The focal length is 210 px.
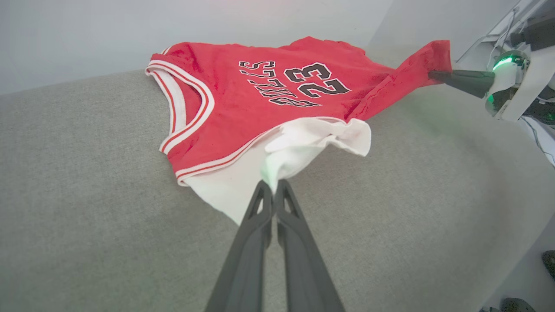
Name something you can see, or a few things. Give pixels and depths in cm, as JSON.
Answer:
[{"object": "garment", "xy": [243, 99], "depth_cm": 31.0}]

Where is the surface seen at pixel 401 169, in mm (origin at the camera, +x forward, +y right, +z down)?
(291, 174, 28)

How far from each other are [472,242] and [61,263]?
46.7cm

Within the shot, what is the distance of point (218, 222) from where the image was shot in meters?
0.211

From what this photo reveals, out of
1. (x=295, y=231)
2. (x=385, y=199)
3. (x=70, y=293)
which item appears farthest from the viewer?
(x=385, y=199)

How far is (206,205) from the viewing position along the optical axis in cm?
21.6

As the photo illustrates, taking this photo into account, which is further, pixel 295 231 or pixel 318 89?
pixel 318 89

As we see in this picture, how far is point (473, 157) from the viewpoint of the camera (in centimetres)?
34.8

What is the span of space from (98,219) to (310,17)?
0.598 metres

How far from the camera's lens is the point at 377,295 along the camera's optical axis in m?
0.217

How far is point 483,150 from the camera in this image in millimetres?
365

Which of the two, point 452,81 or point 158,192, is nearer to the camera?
point 158,192

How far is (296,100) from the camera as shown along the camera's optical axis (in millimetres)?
333

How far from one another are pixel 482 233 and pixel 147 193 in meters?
0.437

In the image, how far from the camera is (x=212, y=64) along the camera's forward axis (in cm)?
35.0

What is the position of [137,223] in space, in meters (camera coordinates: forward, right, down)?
(0.197, -0.131, 0.070)

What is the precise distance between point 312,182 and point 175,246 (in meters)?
0.157

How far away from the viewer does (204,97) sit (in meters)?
0.292
